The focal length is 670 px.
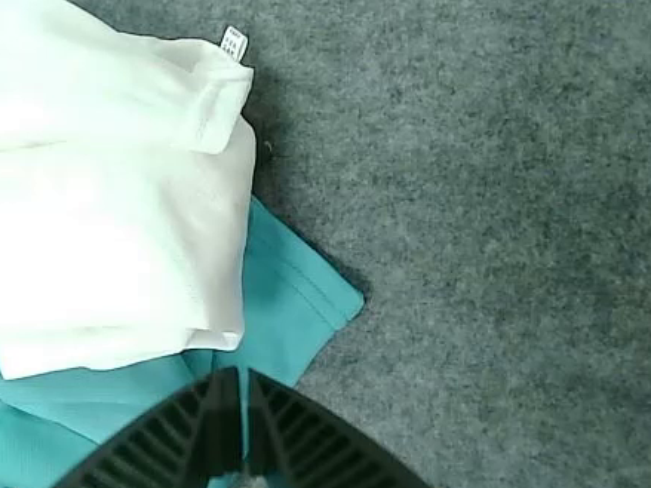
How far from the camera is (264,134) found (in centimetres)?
26.5

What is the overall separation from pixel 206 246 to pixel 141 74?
0.191 ft

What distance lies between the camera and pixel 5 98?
197mm

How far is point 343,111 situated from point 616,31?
0.347 feet

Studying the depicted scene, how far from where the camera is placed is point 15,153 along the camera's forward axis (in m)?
0.200

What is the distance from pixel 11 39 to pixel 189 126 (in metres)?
0.060

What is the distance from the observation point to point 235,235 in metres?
0.214

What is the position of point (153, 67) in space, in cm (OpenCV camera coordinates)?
(-5.5, -5.6, 21.4)

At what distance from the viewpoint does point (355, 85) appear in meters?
0.267

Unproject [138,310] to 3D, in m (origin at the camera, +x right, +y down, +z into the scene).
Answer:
(-0.055, 0.020, 0.195)

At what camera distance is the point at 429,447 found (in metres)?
0.271

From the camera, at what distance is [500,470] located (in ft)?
0.896

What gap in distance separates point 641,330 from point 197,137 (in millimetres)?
187

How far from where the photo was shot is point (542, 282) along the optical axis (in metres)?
0.271
